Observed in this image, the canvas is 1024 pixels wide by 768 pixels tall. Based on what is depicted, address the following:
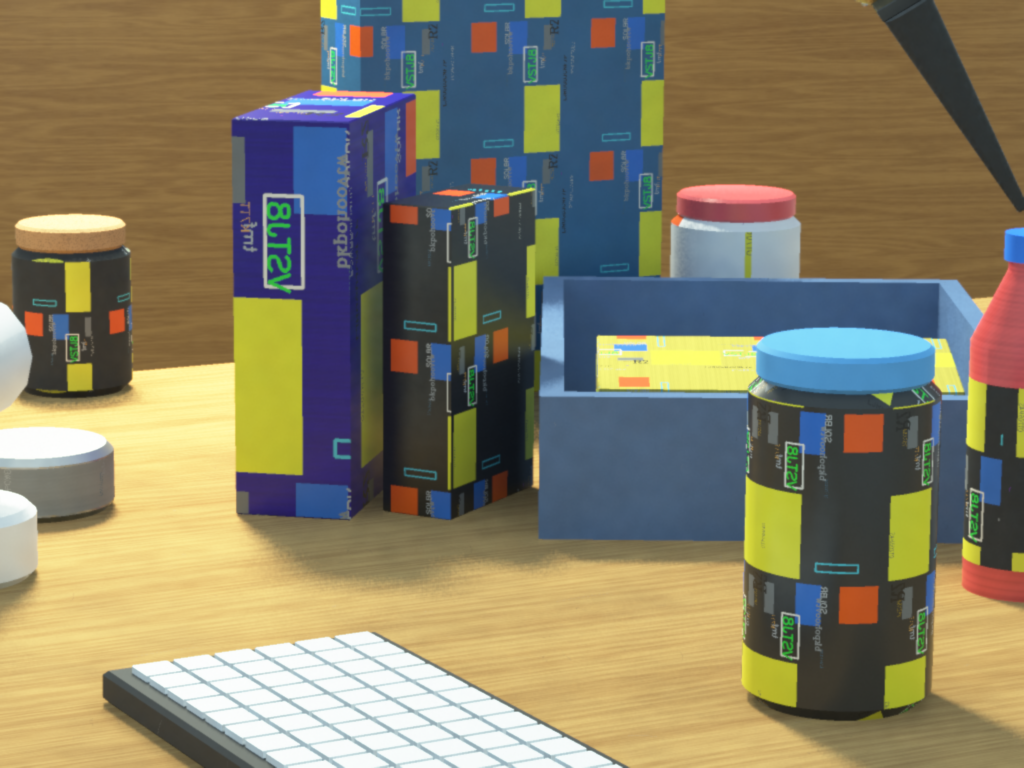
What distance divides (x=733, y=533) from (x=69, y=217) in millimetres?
576

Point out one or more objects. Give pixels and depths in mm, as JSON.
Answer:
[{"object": "box", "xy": [313, 296], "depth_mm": 1596}]

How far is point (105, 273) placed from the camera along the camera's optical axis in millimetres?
1913

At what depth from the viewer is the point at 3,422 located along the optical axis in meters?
1.853

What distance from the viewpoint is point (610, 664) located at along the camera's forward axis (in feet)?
4.455

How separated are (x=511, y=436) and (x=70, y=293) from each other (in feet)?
1.225

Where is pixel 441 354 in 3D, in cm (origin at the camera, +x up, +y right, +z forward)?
(1.5, -3.7, 160.2)

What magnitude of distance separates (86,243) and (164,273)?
286.1 cm

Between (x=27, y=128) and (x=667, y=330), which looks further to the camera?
(x=27, y=128)

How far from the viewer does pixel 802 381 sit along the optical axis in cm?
125.4

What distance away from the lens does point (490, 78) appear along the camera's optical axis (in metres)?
1.899

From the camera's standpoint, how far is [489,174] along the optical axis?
191.0 centimetres

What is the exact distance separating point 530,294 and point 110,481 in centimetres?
24.8

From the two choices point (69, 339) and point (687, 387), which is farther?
point (69, 339)

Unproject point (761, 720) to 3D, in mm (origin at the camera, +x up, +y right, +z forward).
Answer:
(-140, 104, 1279)

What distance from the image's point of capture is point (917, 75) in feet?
16.176

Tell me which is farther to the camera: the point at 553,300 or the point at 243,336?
the point at 553,300

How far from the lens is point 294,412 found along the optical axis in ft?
5.282
